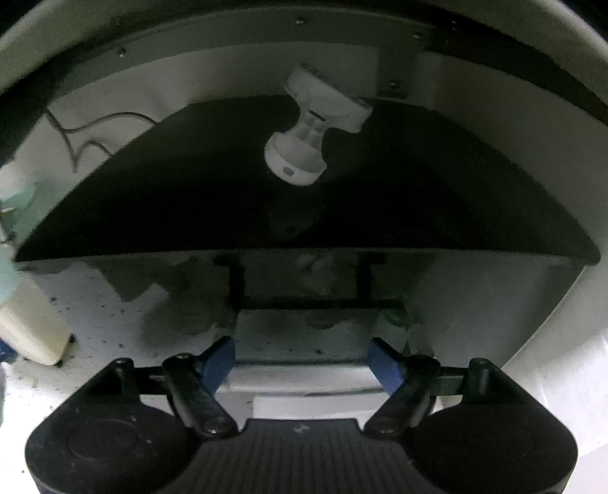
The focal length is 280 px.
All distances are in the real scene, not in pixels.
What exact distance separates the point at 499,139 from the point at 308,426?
37.4 cm

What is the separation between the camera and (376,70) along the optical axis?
35.3cm

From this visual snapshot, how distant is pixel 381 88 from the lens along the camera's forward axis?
1.233ft

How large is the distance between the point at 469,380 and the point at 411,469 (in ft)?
0.17

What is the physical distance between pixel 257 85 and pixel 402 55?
24.4 centimetres

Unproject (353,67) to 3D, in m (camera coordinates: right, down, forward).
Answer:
(0.079, -0.329, 0.354)

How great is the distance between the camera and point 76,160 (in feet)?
1.46

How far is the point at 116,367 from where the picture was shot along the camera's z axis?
75 mm

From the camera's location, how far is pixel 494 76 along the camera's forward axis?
0.741 feet

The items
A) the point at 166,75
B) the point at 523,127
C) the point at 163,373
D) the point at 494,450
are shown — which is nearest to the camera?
the point at 494,450

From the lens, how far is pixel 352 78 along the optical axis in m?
0.37

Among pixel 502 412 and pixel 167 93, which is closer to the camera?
pixel 502 412

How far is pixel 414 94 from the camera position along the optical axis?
375 millimetres

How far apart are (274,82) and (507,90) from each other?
0.35 m

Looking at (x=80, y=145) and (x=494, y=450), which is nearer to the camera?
(x=494, y=450)

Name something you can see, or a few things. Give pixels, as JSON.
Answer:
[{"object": "black drawer", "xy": [304, 300]}]

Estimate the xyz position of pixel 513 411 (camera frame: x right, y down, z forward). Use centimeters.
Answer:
(5.5, 3.5, 5.2)

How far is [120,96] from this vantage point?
374mm
